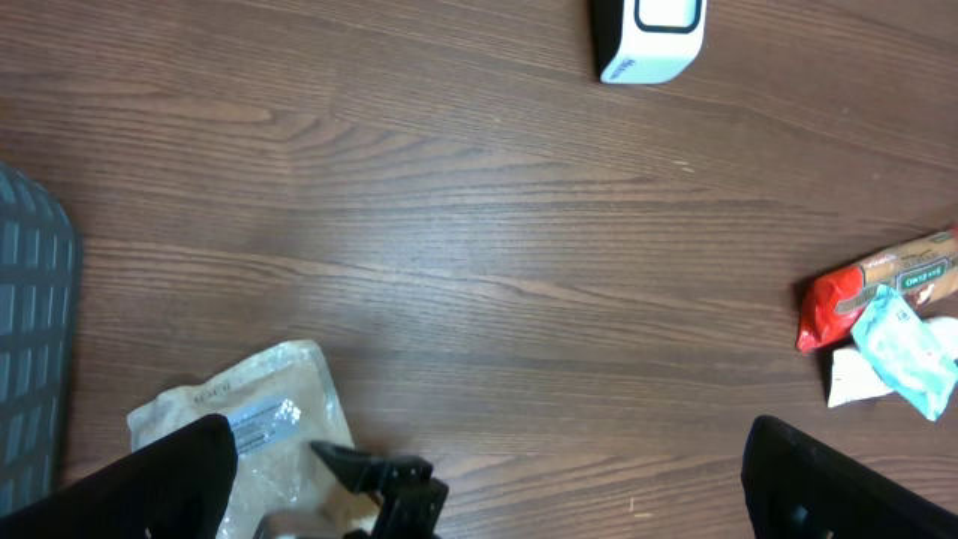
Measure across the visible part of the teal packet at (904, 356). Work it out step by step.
Physical size ≈ 7.6 cm
Edges: (880, 377), (931, 333)
Size in pixels = √((931 - 880)² + (377 - 333)²) = 67 px
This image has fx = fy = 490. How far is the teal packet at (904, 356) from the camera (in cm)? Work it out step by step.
Distance from the camera = focal length · physical size / size in pixels = 490 · 7.6 / 67 = 55.6 cm
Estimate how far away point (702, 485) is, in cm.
50.7
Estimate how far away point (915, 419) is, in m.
0.599
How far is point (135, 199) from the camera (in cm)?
37.7
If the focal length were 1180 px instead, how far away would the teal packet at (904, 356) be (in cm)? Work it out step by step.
Distance from the camera = focal length · physical size / size in pixels = 1180 · 7.6 / 67 = 133.9 cm
